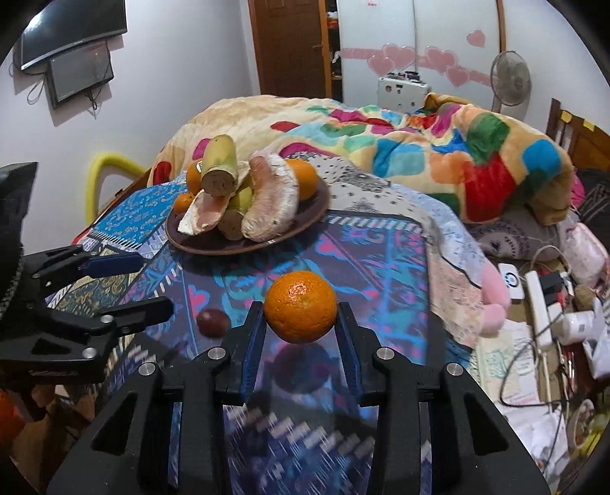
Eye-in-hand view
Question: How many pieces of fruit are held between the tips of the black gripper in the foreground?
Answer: One

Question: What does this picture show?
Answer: A black gripper holds an orange citrus fruit above a blue patterned cloth, with a plate of food and a bed with a colourful cover behind it in a cluttered room.

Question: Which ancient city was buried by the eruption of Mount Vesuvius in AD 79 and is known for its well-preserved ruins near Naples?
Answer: Pompeii

Question: Compute the norm of the vector from the round dark brown plate near x=305, y=225 to the small round orange mandarin near x=300, y=307. Tell me briefly.
Answer: Around 11.6 centimetres, point to point.

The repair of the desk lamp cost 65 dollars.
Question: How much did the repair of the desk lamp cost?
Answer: 65 dollars

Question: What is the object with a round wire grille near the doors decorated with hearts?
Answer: It is an electric fan.

Question: What's the distance to the spot at x=127, y=369 from the camera position? Tell me briefly.
Answer: The depth is 13.3 centimetres.

